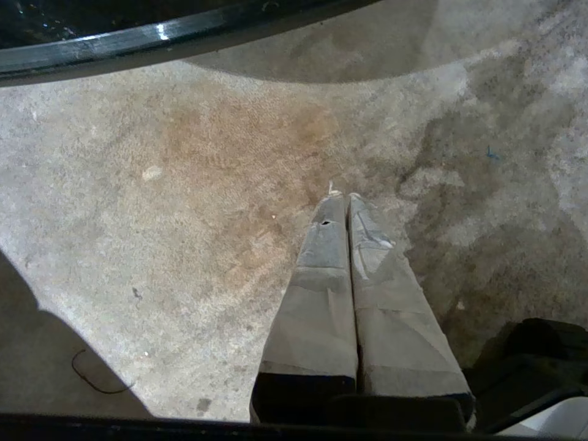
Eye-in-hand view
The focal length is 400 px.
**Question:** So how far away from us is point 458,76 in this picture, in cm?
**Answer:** 51.6 cm.

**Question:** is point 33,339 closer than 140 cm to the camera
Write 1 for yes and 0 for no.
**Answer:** 1

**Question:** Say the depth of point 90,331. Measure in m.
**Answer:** 0.568 m.

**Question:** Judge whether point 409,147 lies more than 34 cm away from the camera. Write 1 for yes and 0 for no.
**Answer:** 1

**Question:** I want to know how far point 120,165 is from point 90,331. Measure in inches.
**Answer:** 9.5 in.

